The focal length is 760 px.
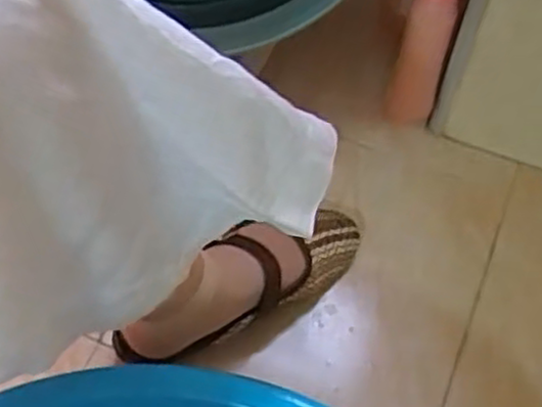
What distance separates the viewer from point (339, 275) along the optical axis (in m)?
0.704

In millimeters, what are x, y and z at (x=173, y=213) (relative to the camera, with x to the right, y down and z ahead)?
(-55, 5, 424)

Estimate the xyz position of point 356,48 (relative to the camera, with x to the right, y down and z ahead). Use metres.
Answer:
(0.099, -0.179, 0.875)

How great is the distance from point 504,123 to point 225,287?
352 mm

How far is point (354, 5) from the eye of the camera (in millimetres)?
815

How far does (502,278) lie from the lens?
719 millimetres

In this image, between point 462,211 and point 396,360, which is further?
point 462,211

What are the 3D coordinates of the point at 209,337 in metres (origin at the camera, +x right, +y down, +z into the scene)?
(-0.053, 0.114, 0.644)

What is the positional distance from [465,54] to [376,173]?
0.147 meters

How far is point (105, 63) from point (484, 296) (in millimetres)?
511

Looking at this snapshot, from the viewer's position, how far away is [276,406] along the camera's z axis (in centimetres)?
47.8

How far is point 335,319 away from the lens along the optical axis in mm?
691

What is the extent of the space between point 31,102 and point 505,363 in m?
0.541

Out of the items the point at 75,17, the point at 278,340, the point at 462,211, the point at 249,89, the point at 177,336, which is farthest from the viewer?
the point at 462,211

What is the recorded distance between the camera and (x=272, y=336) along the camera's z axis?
686mm

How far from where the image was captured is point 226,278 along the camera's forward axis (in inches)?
24.00

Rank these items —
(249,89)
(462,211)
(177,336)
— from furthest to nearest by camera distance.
1. (462,211)
2. (177,336)
3. (249,89)

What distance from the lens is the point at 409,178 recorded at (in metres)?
0.781

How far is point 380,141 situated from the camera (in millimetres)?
803

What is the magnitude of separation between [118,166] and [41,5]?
0.092 m

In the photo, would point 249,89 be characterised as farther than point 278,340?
No

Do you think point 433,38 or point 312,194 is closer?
point 312,194

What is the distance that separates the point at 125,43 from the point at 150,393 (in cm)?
26.6
